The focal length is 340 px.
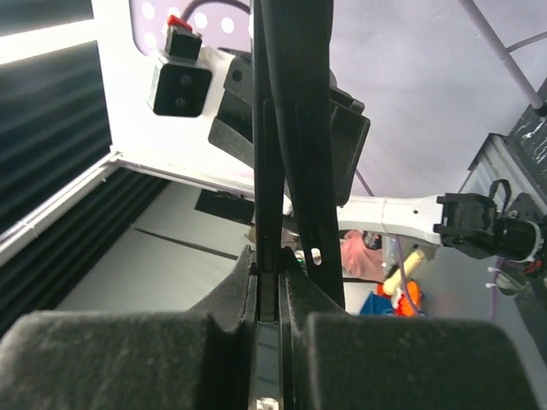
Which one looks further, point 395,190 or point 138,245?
point 138,245

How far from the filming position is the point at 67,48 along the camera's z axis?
231.3cm

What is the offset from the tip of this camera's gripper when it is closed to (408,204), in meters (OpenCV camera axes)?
(0.212, -0.026, 0.374)

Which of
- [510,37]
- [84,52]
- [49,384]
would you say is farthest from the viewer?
[84,52]

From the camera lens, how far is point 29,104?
216.0cm

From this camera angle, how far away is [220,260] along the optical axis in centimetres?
337.7

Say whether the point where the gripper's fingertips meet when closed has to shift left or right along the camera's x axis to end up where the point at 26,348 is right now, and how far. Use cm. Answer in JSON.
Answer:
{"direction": "left", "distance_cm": 2.3}

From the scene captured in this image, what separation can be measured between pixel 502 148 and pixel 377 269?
0.93 metres

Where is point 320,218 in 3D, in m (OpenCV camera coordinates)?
(0.014, 0.003, 0.105)

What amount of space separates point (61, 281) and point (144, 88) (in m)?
2.88

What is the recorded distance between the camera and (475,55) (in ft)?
2.07

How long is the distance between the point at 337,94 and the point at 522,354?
0.48 meters

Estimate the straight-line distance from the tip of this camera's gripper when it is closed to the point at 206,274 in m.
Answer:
3.25

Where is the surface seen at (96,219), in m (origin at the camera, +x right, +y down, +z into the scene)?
(-1.728, 0.103, 3.236)

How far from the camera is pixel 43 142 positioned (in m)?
2.31

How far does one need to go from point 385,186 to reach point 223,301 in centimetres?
82.2

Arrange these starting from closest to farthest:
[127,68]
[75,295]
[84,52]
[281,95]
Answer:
[281,95], [127,68], [84,52], [75,295]

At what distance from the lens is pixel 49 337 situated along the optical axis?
0.109ft

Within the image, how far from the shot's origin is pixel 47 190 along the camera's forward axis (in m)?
2.44

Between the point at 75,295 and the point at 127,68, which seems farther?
the point at 75,295

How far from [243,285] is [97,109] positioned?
3.09 m

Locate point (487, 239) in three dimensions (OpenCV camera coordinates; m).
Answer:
(0.302, 0.044, 0.470)

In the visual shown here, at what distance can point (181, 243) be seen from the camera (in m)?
3.52

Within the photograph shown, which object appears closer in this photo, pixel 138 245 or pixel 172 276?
pixel 172 276

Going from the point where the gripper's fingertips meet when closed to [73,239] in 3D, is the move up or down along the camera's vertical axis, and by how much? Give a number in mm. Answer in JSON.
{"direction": "down", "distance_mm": 260}

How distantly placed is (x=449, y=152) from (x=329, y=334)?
834mm

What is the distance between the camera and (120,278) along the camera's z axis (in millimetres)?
3239
